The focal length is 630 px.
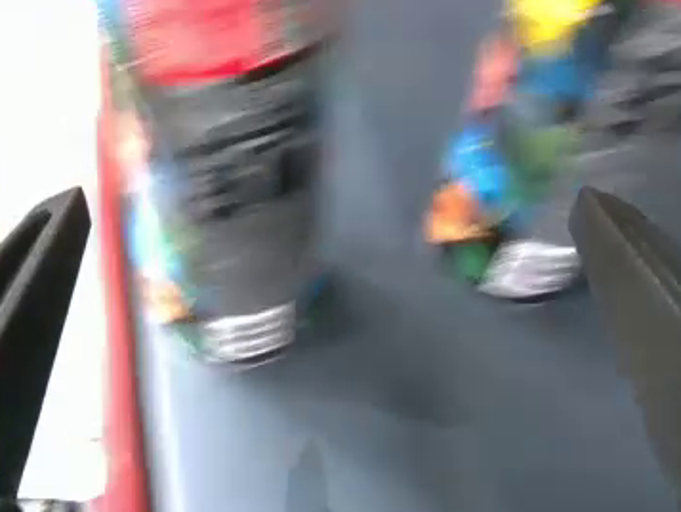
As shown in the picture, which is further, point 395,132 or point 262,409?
point 395,132

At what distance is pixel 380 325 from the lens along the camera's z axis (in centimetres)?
24.6

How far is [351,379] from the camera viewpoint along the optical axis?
0.233m

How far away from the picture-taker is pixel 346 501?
209 mm

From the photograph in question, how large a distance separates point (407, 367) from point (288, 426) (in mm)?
50

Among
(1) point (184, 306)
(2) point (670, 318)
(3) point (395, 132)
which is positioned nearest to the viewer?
(2) point (670, 318)

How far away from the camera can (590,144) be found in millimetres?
180

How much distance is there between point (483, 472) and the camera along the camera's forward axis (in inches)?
8.65

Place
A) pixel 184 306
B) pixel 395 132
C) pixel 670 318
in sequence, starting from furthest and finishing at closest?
pixel 395 132 → pixel 184 306 → pixel 670 318

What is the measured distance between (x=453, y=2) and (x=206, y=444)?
28.4 centimetres

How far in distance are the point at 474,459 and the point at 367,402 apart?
0.040 metres

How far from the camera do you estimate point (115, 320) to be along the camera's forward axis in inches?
9.46

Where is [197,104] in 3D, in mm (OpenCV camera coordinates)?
(-29, -30, 123)

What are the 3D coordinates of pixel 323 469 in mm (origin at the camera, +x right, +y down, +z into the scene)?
(-7, 72, 214)

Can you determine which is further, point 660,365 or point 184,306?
point 184,306

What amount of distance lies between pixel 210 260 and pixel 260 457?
8.1 centimetres

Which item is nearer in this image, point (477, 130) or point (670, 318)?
point (670, 318)

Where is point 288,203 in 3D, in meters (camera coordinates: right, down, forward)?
(-0.014, -0.013, 0.161)

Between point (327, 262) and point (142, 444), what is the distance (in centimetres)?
10.0

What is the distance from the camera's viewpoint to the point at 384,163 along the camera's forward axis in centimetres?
29.2

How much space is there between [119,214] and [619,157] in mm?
199

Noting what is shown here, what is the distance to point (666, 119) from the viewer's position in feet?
0.564

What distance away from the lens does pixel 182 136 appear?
130 mm
